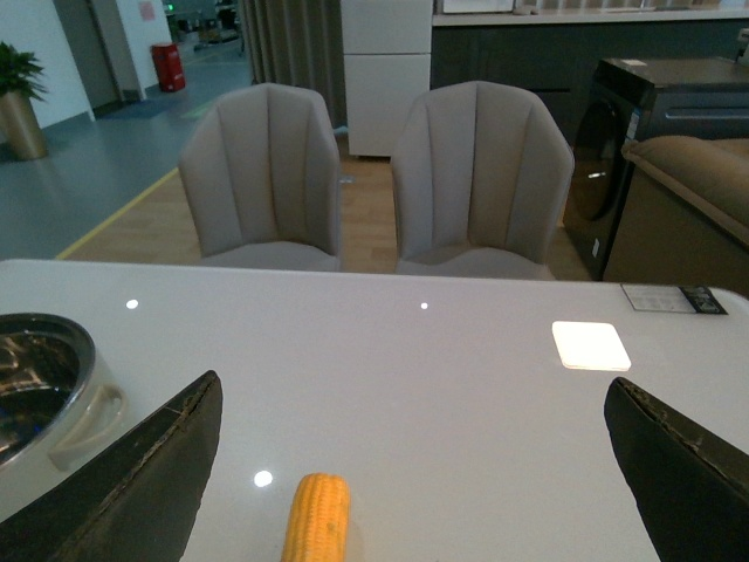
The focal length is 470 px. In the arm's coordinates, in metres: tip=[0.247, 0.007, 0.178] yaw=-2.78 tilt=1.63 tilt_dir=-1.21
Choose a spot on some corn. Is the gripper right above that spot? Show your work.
Corn: pixel (318, 518)
Spot straight below the gripper: below the image
Offset right in the image ~ -0.062 m
Offset up in the image ~ 0.175 m
Image right, in the arm's axes = (cos(yaw), sin(yaw)) = (cos(-2.78), sin(-2.78)) = (-0.935, -0.354)
Image up, in the arm's axes = (-sin(yaw), cos(yaw)) = (0.354, -0.935)
Move = offset right * image right + offset up * image up = -0.062 * (-0.935, -0.354) + 0.175 * (0.354, -0.935) = (0.120, -0.142) m
New position = tip + move = (0.247, 0.007) + (0.120, -0.142) = (0.367, -0.135) m
Distance to move = sqrt(0.120**2 + (-0.142)**2) = 0.186 m
Lined up (within 0.02 m)? 0.186 >= 0.02, so no
